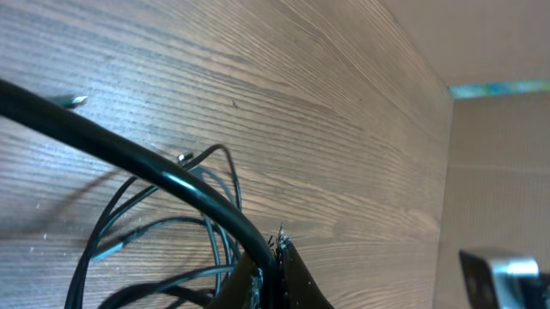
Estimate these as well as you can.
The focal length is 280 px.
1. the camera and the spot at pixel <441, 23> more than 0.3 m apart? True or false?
true
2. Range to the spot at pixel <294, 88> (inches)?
approximately 14.6 in
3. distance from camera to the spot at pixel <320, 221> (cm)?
approximately 42.0 cm
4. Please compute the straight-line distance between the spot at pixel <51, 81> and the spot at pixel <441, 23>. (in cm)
approximately 65.2 cm
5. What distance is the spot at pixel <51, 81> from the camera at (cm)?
approximately 20.0 cm
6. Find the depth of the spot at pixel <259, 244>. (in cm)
approximately 7.3 cm
